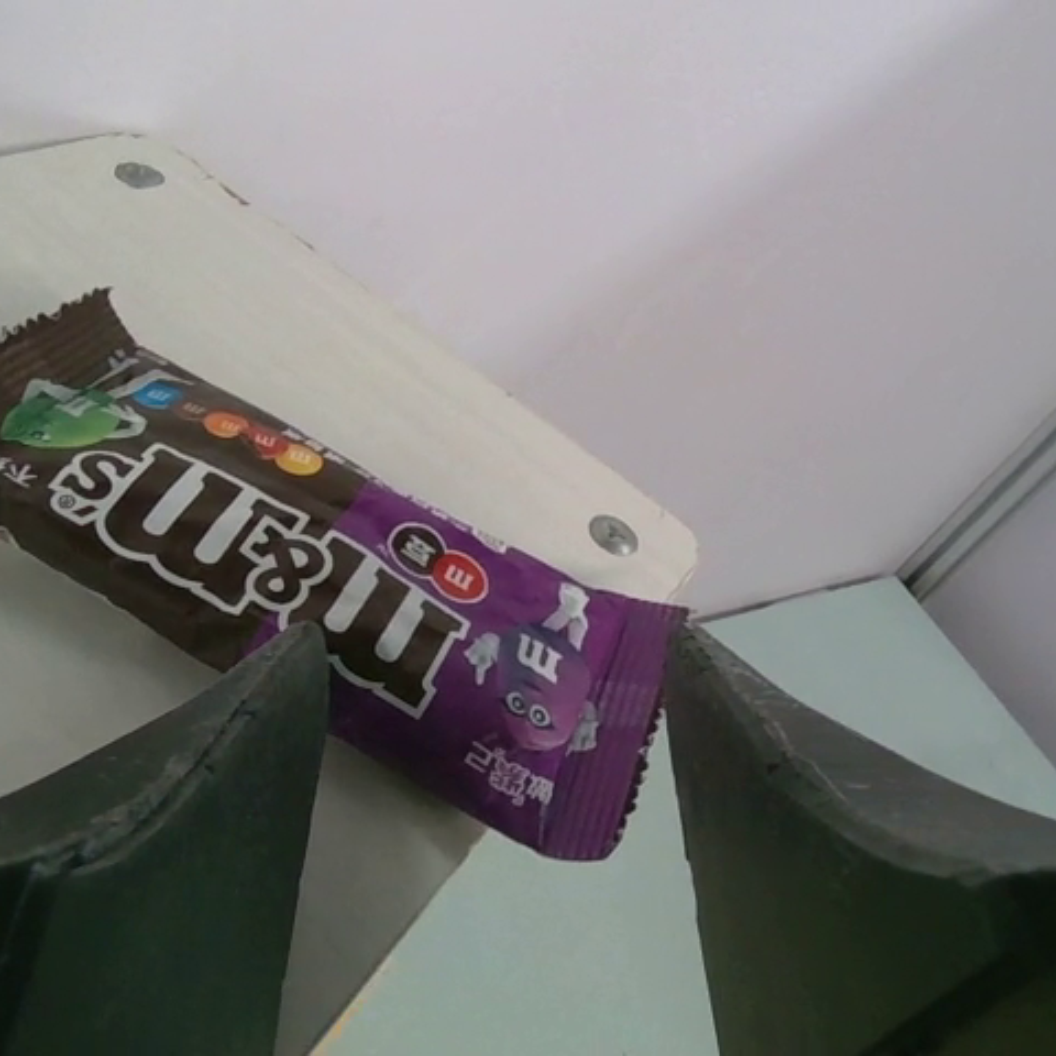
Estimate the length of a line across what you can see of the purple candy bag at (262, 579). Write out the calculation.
Real span ≈ 4.3 cm
Edges: (215, 666), (333, 452)
Span in pixels = √((333 - 215)² + (666 - 452)²) = 244 px
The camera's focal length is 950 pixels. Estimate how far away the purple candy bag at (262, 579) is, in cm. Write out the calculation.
Depth = focal length × real span / span in pixels = 950 × 4.3 / 244 = 16.7 cm
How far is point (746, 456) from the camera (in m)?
0.574
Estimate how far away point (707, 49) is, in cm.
33.7
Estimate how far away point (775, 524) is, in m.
0.668
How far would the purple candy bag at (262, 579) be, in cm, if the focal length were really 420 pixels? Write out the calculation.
Depth = focal length × real span / span in pixels = 420 × 4.3 / 244 = 7.4 cm
